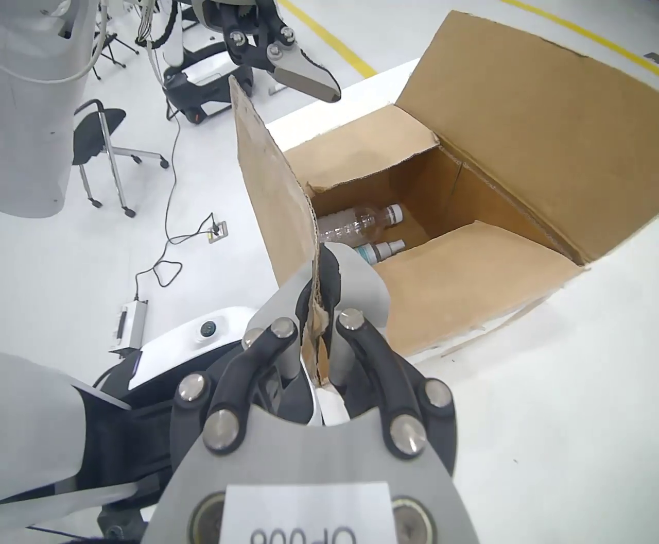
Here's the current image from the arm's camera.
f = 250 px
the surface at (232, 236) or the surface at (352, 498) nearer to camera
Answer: surface at (352, 498)
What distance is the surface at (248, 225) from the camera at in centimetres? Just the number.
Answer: 136
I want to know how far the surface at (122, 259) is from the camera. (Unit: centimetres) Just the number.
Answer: 148
